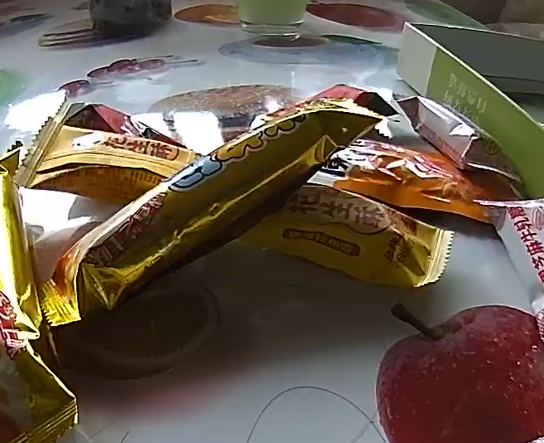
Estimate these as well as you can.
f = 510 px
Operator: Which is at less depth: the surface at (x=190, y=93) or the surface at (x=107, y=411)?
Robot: The surface at (x=107, y=411)
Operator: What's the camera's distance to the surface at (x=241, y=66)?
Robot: 31.3 centimeters
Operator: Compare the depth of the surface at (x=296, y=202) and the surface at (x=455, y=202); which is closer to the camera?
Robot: The surface at (x=296, y=202)
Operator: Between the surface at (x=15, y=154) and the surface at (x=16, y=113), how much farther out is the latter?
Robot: 8.2 centimeters
